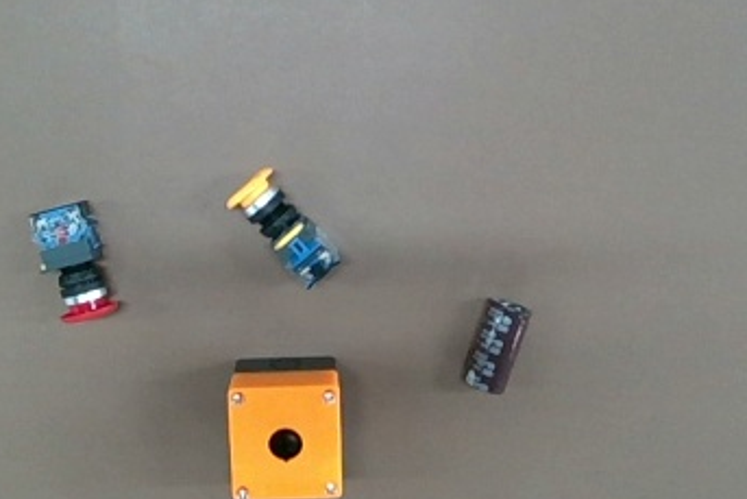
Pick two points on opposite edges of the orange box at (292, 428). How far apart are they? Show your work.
Real size ≈ 7.1 cm
Edges: (229, 430), (340, 428)
Size in pixels = √((340 - 229)² + (430 - 428)²) = 111 px
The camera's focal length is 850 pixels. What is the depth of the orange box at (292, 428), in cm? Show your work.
Distance from the camera = focal length × real size / size in pixels = 850 × 7.1 / 111 = 54.4 cm
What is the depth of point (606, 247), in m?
0.592
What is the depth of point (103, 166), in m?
0.572
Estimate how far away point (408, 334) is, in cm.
59.8
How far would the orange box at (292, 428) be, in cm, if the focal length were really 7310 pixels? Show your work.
Distance from the camera = focal length × real size / size in pixels = 7310 × 7.1 / 111 = 467.6 cm
